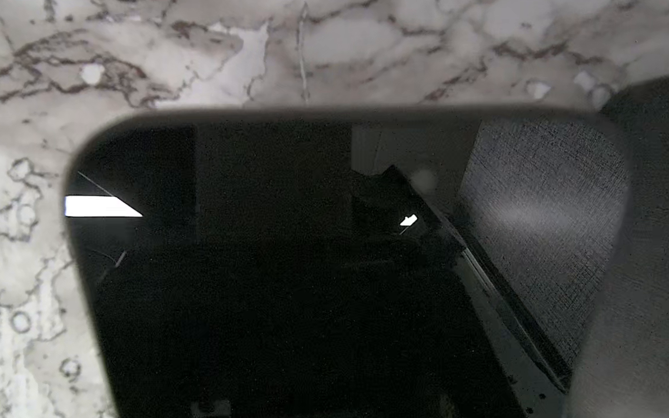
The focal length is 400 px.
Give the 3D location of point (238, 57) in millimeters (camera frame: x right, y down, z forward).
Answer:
(-21, -31, 89)

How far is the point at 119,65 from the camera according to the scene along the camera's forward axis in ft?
0.289

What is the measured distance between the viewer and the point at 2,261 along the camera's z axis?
90mm

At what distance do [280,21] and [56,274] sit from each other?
0.076 metres

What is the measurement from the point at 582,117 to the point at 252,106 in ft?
0.241

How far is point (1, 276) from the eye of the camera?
9.0 cm

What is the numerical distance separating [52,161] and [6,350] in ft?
0.150

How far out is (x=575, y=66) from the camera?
0.092 m

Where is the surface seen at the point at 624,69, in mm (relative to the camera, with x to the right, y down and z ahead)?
(63, -28, 92)

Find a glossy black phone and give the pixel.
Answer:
(317,303)

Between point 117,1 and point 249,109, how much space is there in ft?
0.114

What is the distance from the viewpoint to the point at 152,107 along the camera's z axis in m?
0.089

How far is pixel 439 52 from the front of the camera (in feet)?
0.296

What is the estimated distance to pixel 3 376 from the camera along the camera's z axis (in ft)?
0.302

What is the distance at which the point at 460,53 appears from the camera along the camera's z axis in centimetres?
9.0
